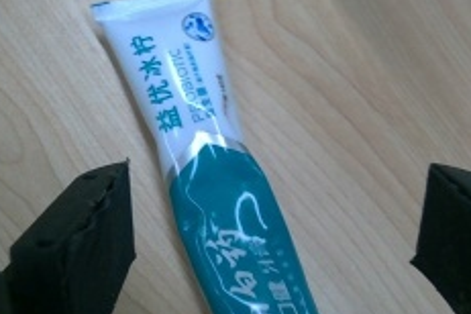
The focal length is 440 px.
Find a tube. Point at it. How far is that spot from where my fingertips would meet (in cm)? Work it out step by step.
Where the fingertips would meet: pixel (272, 188), depth ≈ 11.2 cm
Tube: pixel (158, 25), depth ≈ 16.4 cm
Forward = object depth - fingertip depth = 16.4 - 11.2 = 5.2 cm
Right of the fingertips ≈ -3.8 cm
Down from the fingertips ≈ -5.7 cm
Distance = √(forward² + right² + down²) = √(5.2² + (-3.8)² + (-5.7)²) = 8.6 cm
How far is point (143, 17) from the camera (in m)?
0.165
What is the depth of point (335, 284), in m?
0.171
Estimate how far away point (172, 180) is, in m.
0.153
